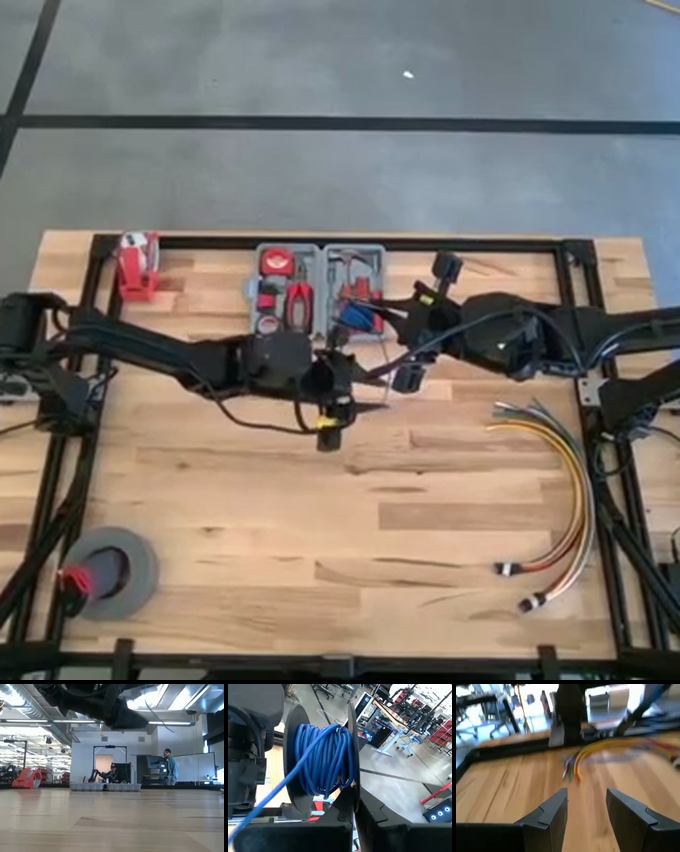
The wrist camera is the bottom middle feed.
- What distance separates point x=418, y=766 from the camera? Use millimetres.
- 4270 mm
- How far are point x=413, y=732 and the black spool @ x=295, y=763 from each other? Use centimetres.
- 375.2 cm
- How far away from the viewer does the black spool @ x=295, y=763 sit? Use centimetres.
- 10.9 cm
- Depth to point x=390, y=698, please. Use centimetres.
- 383.2 cm
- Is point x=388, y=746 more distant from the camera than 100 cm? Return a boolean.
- true
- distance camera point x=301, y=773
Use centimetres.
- 10.9 cm
